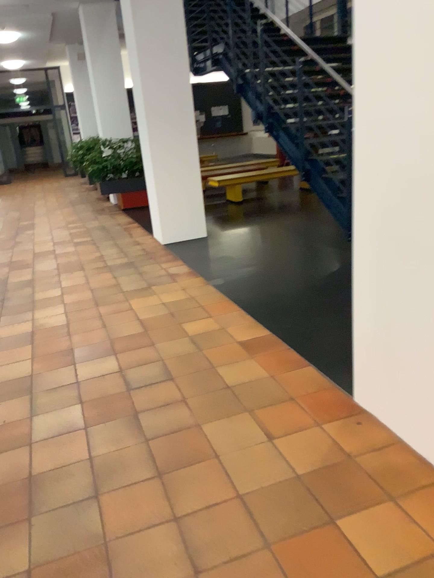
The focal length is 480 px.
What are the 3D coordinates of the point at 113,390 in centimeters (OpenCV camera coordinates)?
(-57, 60, 265)

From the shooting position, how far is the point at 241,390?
2.52 m

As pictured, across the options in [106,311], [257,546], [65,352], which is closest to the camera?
[257,546]

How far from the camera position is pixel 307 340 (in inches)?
118

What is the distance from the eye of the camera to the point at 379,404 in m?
2.10

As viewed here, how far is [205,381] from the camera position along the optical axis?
8.68 ft

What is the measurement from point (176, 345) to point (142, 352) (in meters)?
0.22

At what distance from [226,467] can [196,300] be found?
2.05 metres

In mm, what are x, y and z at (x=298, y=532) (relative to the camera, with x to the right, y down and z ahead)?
(279, 849, 1621)

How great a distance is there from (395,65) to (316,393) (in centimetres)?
154

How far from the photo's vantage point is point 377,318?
201 centimetres

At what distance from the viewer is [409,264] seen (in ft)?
5.81

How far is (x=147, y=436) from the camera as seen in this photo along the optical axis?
222cm

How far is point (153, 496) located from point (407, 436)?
1.05 meters

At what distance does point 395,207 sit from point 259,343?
58.4 inches

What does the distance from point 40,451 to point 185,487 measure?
2.50ft

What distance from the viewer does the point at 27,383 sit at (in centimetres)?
282

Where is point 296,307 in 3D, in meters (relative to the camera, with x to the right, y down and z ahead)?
(0.59, 0.18, 3.53)

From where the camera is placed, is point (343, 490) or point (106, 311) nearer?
point (343, 490)

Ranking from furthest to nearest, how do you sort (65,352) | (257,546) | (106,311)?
(106,311) → (65,352) → (257,546)

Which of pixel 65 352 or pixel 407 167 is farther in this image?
pixel 65 352

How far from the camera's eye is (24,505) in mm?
1880
